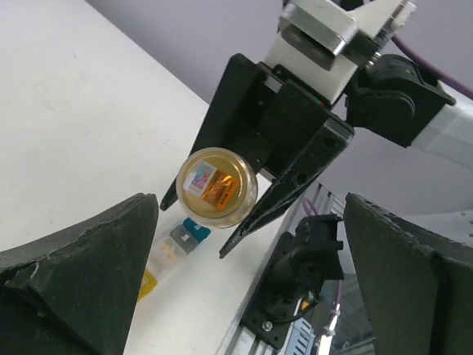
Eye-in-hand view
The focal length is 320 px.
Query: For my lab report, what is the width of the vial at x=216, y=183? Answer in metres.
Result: I'd say 0.04 metres.
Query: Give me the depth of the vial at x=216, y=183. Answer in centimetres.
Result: I'd say 17 centimetres.
